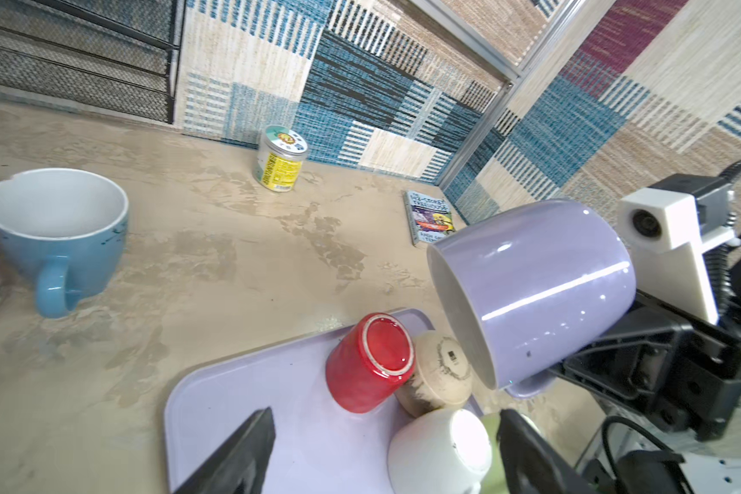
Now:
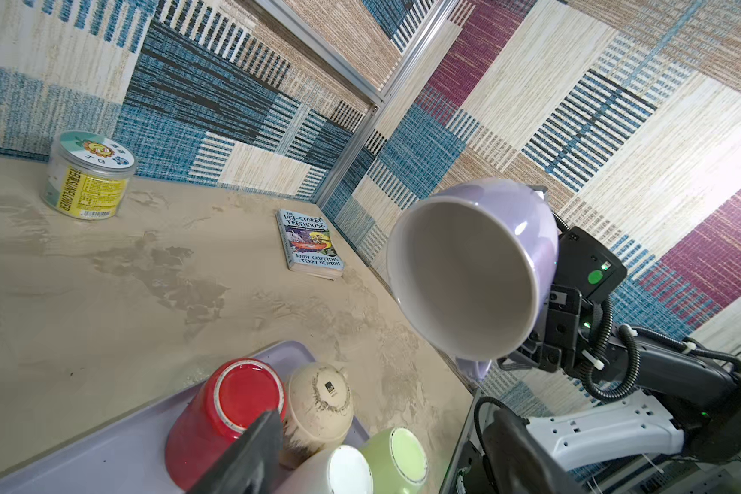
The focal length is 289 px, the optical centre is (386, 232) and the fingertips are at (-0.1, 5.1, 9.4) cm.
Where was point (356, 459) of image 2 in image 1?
[477, 424]
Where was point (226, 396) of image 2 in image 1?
[371, 339]
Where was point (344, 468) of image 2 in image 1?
[465, 428]
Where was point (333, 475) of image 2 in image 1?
[454, 431]
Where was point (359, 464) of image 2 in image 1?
[480, 430]
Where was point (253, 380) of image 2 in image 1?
[391, 333]
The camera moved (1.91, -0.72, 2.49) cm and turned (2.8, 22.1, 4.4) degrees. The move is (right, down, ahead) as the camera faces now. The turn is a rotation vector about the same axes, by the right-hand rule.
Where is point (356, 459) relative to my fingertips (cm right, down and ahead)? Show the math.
Match in image 1: (477, 424)
Lens distortion: small, but non-square pixels can throw off triangulation
Estimated depth ≈ 28.9 cm
Right of the camera ≈ -3.0 cm
Down from the camera ≈ 21.3 cm
From the fingertips = (right, down, depth) - fingertips = (-3.0, 21.3, 28.9) - (-0.1, 5.1, 9.4) = (-2.9, 16.2, 19.5) cm
Between the fingers? no
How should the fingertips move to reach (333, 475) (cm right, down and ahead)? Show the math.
Match in image 1: (454, 431)
Lens distortion: small
Without the rotation = (454, 431) rotated by (-2.8, -22.1, -4.4) degrees = (357, 446)
Disparity in y = 446 - 475 = -29 px
Pixels from centre = 446 - 232 = 214 px
Depth = (focal length × move down - pixels from centre × move ahead) / disparity = (289 × (-0.72) - 214 × 2.49) / (-29) = (-208.08 - 532.86) / (-29) = -740.94 / (-29) = 25.5 cm
Right of the camera ≈ -4.7 cm
Down from the camera ≈ 20.1 cm
From the fingertips = (right, down, depth) - fingertips = (-4.7, 20.1, 25.5) - (-0.1, 5.1, 9.4) = (-4.6, 15.0, 16.1) cm
Between the fingers? no
